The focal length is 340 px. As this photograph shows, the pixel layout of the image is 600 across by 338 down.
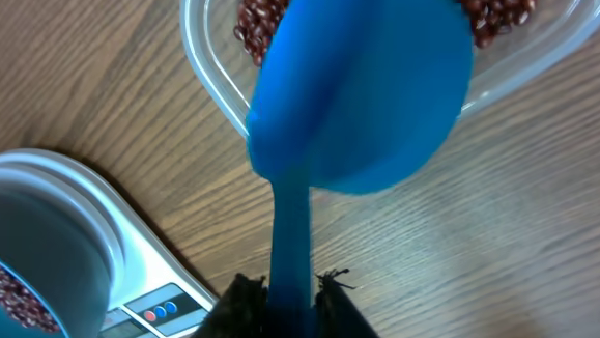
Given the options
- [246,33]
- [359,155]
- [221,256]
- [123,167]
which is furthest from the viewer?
[221,256]

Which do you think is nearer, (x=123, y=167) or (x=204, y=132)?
(x=204, y=132)

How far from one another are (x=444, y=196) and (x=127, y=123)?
238mm

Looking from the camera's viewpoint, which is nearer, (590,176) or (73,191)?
(590,176)

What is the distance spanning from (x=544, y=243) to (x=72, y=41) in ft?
1.193

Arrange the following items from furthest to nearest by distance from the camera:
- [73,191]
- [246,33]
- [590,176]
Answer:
[73,191] → [590,176] → [246,33]

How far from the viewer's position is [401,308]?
28.4 cm

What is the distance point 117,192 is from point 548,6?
0.302 meters

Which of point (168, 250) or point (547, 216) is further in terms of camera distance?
point (168, 250)

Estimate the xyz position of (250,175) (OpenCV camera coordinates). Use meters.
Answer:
(-0.038, 0.005, 0.253)

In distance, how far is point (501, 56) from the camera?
0.140 meters

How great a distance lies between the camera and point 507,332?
27.8cm

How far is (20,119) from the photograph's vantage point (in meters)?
0.264

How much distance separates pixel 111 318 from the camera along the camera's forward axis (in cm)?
31.5

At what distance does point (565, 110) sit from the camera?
20.3 centimetres

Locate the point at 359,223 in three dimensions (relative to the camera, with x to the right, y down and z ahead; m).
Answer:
(0.045, 0.041, 0.257)

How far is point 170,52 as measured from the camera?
0.224 meters

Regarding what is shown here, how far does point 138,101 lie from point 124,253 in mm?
126

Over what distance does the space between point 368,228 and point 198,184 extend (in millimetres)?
137

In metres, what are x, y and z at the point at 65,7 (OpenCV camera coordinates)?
(-0.158, -0.109, 0.222)

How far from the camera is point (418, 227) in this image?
0.822 ft

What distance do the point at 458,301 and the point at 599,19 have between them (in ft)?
0.728

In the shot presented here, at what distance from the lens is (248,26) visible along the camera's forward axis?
0.175 m
